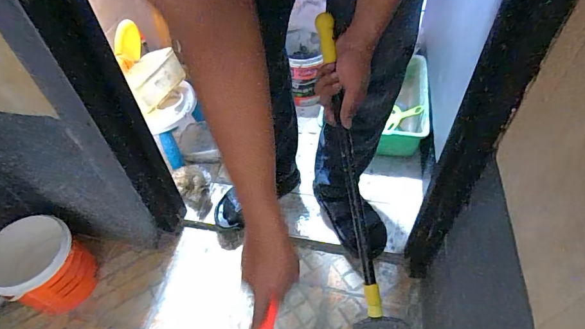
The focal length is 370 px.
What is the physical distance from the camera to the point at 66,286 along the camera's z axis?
87.2cm

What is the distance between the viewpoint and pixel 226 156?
47.5 cm

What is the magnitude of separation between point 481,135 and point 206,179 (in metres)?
0.72

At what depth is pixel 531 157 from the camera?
1.440 ft

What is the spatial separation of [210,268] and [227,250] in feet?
0.21

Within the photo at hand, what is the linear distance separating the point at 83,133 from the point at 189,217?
452 mm

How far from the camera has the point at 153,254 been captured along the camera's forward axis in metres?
1.01

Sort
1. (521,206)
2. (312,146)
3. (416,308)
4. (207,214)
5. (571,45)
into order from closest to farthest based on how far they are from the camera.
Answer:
(571,45), (521,206), (416,308), (207,214), (312,146)

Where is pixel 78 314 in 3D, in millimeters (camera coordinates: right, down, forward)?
(-552, 387, 913)

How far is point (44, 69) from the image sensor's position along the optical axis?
1.893 ft

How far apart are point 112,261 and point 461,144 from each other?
0.92 metres

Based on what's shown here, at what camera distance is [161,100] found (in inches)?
39.53

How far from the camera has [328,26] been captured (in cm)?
61.7

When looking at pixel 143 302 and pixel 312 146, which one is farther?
pixel 312 146

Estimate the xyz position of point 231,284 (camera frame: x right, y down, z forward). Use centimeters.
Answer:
(-16.3, 31.5, 95.3)

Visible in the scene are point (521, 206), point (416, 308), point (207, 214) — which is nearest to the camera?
point (521, 206)

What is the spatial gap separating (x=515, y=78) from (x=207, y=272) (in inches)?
32.27

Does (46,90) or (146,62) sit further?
(146,62)

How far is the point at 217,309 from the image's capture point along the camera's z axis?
91.2 cm

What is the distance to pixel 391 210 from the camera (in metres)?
1.15

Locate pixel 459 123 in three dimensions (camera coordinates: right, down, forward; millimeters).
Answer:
(271, -66, 614)

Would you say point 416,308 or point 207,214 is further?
point 207,214

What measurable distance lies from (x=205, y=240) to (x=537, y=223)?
82.1cm
